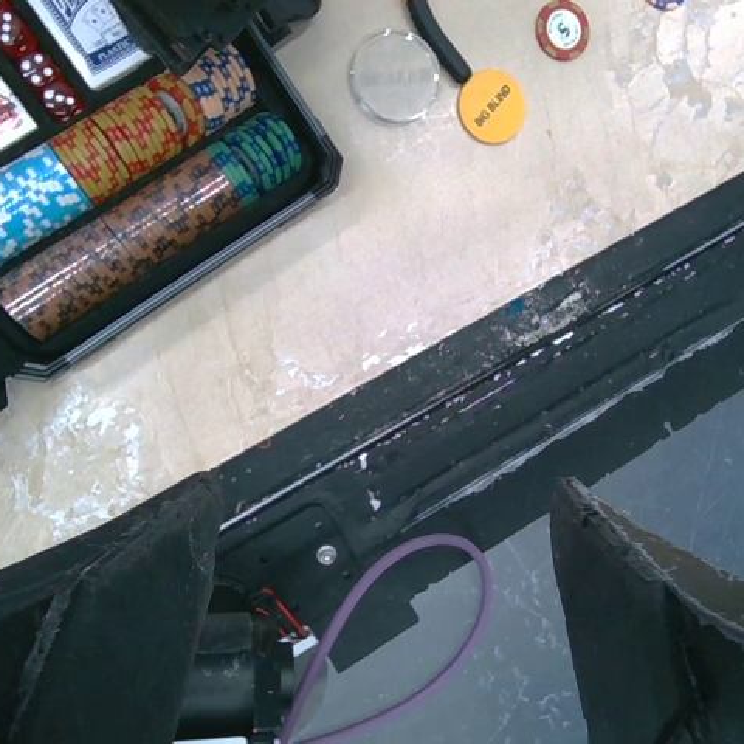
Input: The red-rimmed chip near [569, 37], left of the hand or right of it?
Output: right
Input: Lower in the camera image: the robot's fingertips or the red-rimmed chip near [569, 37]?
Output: The robot's fingertips
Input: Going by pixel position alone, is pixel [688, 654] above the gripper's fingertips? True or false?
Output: False
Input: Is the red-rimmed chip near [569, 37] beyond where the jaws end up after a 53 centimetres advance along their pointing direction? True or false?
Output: False
